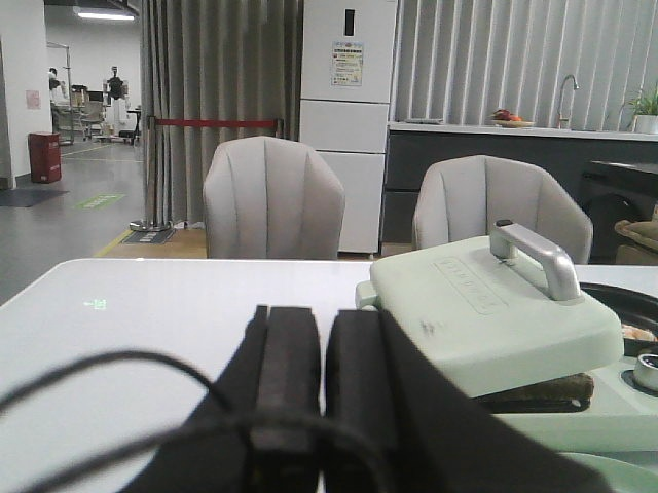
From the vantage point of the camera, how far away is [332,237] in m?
1.745

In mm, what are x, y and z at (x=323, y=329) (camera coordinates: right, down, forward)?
(-8, 136, 650)

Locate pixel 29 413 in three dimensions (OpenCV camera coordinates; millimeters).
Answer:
(-268, 169, 453)

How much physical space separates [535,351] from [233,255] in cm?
139.5

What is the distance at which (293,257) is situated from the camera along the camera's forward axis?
1806 mm

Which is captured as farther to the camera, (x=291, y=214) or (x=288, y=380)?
(x=291, y=214)

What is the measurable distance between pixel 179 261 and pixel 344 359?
0.837 meters

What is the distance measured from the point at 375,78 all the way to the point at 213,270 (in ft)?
8.513

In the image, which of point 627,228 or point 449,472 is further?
point 627,228

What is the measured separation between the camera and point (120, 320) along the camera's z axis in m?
0.646

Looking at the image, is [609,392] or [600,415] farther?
[609,392]

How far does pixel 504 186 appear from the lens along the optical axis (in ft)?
4.738

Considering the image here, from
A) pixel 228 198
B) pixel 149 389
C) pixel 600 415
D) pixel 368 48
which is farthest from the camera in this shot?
pixel 368 48

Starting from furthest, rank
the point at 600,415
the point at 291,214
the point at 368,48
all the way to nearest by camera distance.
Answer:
1. the point at 368,48
2. the point at 291,214
3. the point at 600,415

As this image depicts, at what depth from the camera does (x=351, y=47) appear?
10.357 ft

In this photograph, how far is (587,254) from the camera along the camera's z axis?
52.01 inches

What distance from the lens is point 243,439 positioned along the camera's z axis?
2.78 inches

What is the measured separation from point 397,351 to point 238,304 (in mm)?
646

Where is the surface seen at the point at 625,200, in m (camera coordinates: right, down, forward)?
(1.200, -0.093, 2.065)

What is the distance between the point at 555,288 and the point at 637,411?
110 millimetres

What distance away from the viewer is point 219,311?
2.263 feet

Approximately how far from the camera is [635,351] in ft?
1.569

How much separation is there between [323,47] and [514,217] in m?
2.120
